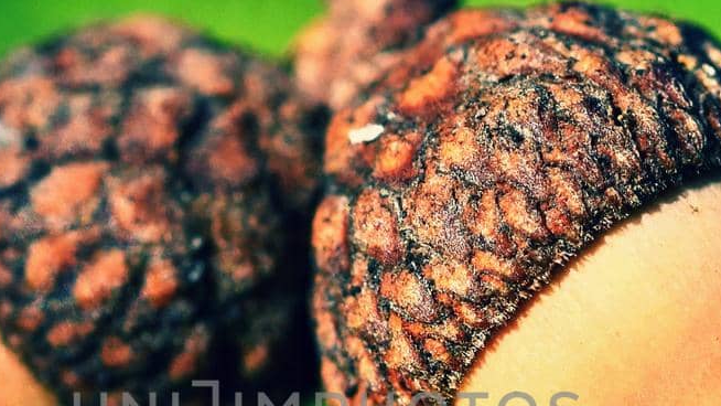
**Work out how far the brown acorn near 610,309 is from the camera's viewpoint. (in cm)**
Around 6.5 centimetres

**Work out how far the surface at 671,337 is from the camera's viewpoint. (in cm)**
Around 6.4 centimetres

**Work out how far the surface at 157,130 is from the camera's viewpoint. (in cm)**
Around 7.1 centimetres

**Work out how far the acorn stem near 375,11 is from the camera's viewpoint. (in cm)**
Around 7.4 centimetres

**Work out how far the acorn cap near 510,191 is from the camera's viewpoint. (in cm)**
Around 6.5 centimetres

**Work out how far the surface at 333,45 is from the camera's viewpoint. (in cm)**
Around 7.5 centimetres

